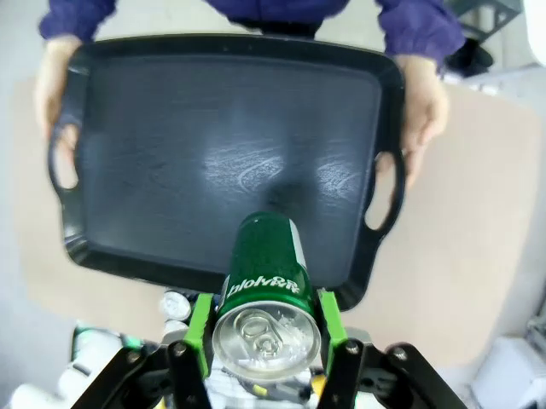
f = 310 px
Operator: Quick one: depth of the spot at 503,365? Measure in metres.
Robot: 1.406 metres.
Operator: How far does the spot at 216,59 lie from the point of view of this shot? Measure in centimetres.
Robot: 31.7 centimetres.
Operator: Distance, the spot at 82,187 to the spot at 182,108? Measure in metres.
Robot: 0.180 metres.
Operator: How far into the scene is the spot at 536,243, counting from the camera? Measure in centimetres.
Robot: 137.7 centimetres.
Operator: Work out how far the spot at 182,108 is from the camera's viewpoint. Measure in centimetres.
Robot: 33.4 centimetres.
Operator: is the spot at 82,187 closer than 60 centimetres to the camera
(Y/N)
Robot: Y.
